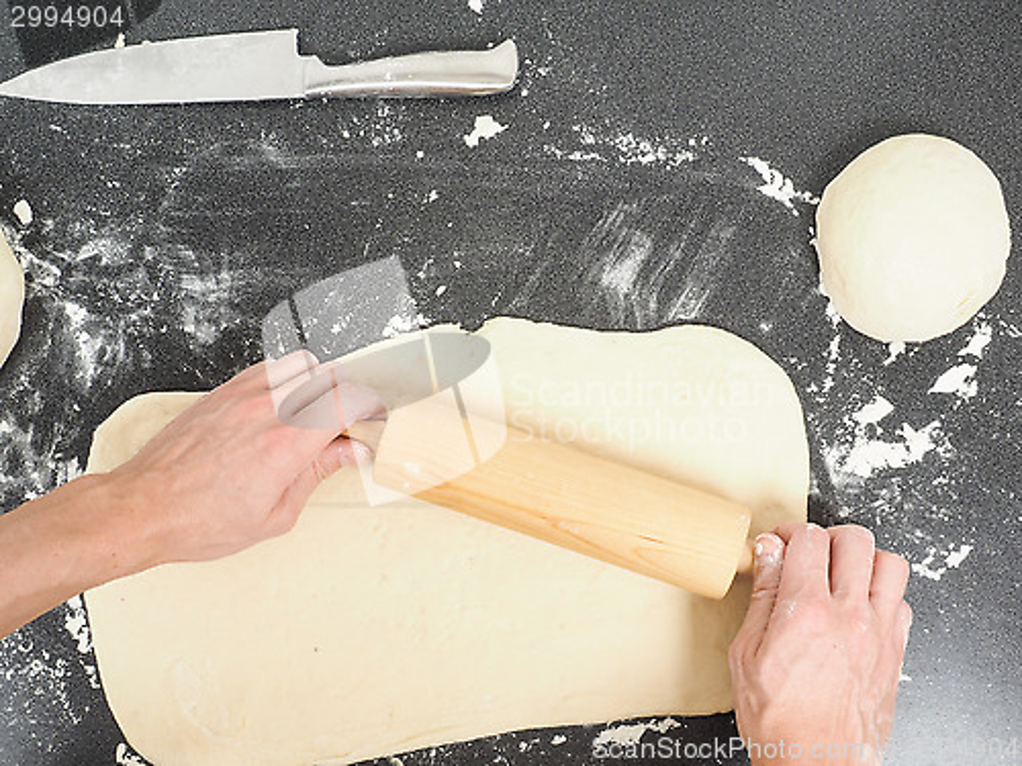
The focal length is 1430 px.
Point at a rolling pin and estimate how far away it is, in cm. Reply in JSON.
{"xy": [565, 497], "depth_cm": 83.8}
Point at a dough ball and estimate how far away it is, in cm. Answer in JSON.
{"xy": [912, 237], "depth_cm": 87.6}
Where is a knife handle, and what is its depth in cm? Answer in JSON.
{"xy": [417, 74], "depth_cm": 93.4}
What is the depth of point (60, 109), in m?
0.962
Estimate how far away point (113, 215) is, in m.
0.958
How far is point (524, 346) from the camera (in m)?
0.936
